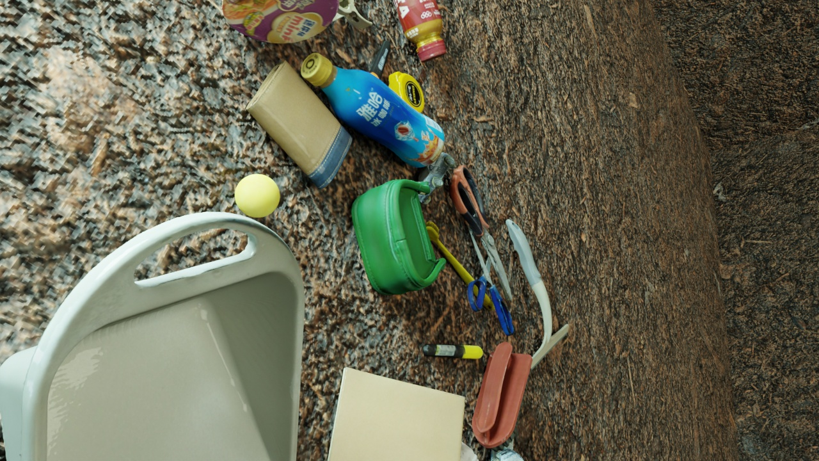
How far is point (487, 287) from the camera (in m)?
0.852
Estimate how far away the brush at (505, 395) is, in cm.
80.4
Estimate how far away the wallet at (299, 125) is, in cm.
61.6
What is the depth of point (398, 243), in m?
0.662
